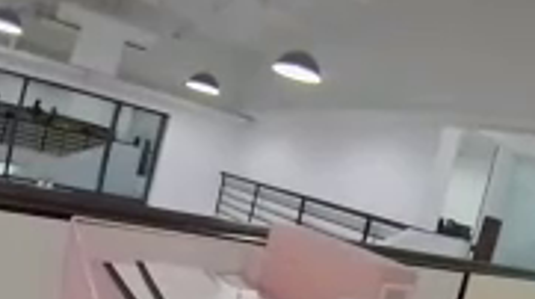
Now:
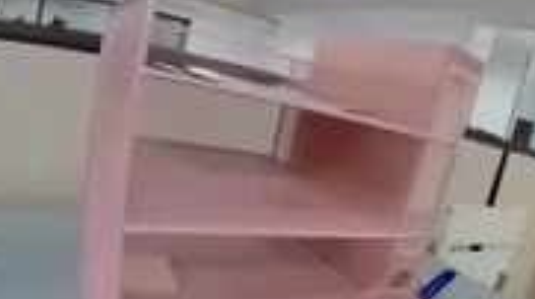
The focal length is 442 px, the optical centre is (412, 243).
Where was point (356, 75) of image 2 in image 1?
[304, 275]
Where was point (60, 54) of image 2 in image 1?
[33, 221]
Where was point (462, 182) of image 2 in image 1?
out of view
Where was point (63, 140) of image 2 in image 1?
out of view
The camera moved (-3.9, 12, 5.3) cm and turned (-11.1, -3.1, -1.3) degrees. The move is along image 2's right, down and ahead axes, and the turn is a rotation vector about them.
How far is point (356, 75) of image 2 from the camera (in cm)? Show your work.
Same point in image 1: (304, 275)
Lens distortion: too large to triangulate
Estimated depth: about 47.0 cm
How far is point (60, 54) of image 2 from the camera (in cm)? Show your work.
Same point in image 1: (33, 221)
Lens distortion: too large to triangulate
Estimated depth: about 53.1 cm
